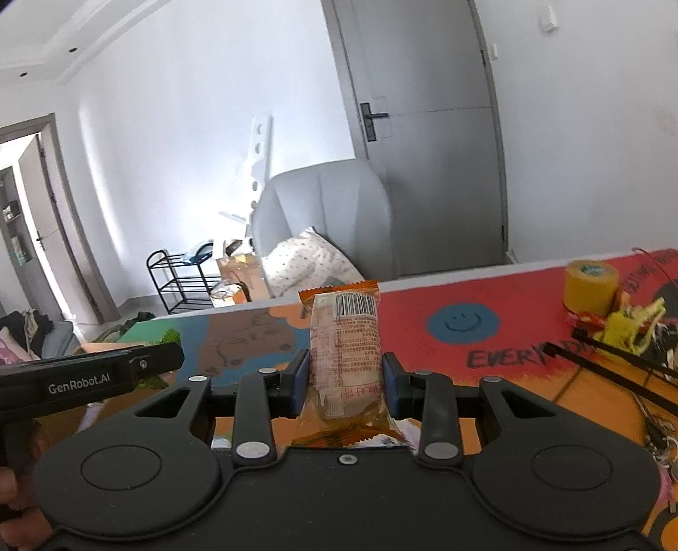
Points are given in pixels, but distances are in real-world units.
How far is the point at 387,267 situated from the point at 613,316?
72.9 centimetres

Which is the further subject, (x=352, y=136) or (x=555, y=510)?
(x=352, y=136)

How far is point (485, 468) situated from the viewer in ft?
0.154

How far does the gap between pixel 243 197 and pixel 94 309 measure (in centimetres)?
198.3

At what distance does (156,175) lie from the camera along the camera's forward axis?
6.701ft

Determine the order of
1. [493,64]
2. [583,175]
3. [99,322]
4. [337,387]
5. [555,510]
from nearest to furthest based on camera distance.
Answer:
1. [555,510]
2. [337,387]
3. [583,175]
4. [493,64]
5. [99,322]

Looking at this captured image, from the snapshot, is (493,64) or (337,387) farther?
(493,64)

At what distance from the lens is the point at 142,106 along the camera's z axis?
1.812 meters

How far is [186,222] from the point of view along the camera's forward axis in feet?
7.126

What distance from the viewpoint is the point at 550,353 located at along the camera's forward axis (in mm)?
287

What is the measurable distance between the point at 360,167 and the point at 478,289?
26.78 inches

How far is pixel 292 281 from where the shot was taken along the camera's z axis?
39.20 inches

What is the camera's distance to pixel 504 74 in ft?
4.155

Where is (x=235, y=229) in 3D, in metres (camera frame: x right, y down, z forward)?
(-0.619, -0.274, 1.848)

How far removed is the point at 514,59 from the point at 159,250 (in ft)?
8.717

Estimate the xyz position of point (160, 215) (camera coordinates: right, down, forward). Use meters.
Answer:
(-1.376, -0.463, 2.181)

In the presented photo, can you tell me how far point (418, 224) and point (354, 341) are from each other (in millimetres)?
1902

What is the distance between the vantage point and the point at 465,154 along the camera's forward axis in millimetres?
1697

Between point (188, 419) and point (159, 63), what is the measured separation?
8.390 ft

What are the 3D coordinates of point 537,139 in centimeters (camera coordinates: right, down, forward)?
(87.8, -61.4, 114.4)

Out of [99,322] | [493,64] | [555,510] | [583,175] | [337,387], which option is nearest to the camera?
[555,510]

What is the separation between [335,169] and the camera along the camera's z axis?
41.52 inches

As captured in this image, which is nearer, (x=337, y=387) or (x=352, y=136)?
(x=337, y=387)
